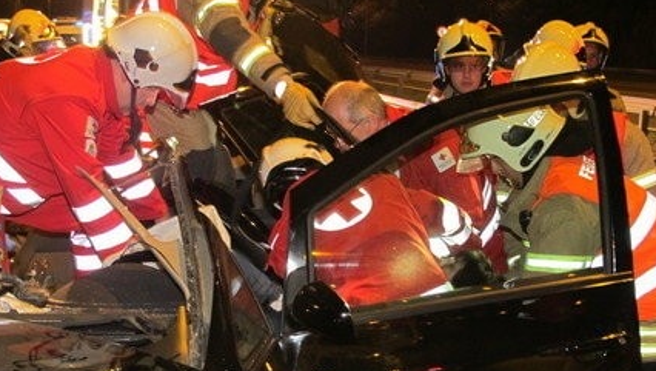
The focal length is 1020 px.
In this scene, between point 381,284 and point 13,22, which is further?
point 13,22

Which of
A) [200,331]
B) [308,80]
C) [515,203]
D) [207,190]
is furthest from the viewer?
[308,80]

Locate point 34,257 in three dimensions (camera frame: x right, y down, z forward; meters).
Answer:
(-1.27, 0.31, 4.37)

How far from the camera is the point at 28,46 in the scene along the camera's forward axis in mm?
10334

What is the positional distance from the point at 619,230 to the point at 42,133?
1916 millimetres

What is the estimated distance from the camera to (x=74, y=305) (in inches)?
111

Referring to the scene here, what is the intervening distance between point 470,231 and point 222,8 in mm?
1881

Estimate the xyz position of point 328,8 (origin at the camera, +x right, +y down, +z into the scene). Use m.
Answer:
(0.01, -1.65, 9.48)

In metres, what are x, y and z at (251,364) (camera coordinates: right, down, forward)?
(-0.18, 0.41, 2.36)

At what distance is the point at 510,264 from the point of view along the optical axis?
3.20 m

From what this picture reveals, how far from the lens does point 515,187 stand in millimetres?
3188

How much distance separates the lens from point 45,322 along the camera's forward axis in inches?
99.0

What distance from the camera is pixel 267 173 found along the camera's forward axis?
11.4 feet

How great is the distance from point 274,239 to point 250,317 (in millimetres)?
390

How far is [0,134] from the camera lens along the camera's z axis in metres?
3.60

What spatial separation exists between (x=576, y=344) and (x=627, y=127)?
6.41ft

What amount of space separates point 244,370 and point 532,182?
1205mm

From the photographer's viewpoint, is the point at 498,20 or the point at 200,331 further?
the point at 498,20

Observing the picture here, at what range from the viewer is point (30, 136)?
360cm

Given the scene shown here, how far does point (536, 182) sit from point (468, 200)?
97 centimetres

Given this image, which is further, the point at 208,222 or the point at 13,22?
the point at 13,22

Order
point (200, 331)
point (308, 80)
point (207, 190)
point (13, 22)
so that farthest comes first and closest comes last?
point (13, 22), point (308, 80), point (207, 190), point (200, 331)

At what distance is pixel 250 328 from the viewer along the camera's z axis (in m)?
2.48
